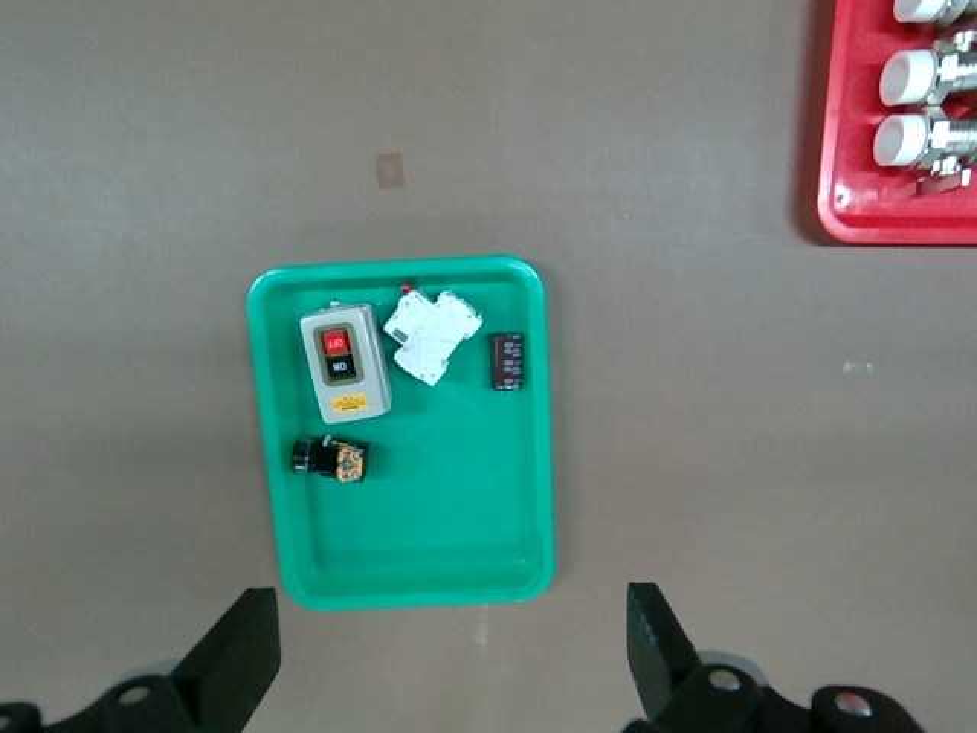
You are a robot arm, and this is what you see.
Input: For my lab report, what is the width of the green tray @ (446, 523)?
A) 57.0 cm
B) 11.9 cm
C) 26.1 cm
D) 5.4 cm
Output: C) 26.1 cm
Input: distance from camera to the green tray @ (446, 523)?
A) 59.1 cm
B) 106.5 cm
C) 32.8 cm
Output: A) 59.1 cm
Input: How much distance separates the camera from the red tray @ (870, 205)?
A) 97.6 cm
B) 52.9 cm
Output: B) 52.9 cm
